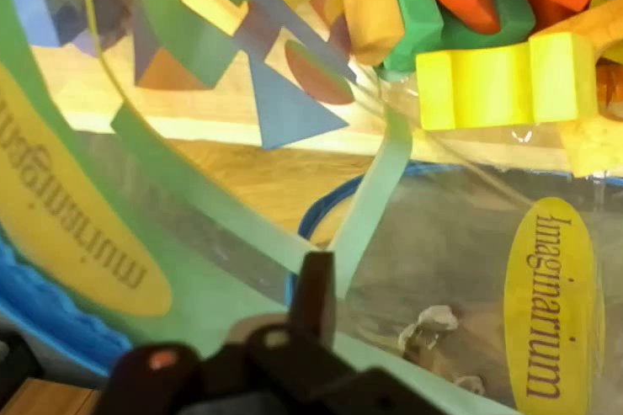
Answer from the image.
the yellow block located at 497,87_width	1.4 inches.
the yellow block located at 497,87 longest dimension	3.2 inches.
